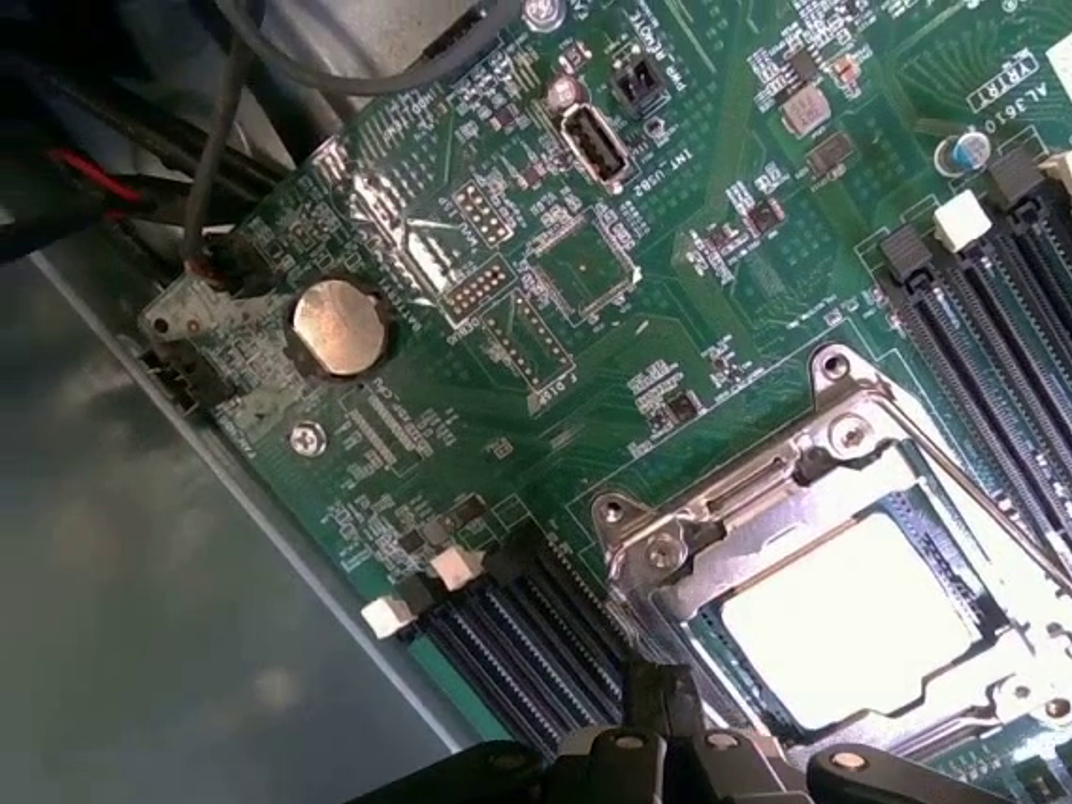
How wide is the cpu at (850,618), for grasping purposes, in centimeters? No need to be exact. Roughly 4cm
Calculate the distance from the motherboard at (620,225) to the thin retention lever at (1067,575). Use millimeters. Roughly 118mm
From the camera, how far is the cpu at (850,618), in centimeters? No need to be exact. Roughly 16cm
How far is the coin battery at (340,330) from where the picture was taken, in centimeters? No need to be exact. Roughly 15cm
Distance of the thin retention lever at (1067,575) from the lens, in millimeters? Roughly 155mm
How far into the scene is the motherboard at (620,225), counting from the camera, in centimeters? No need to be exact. Roughly 15cm
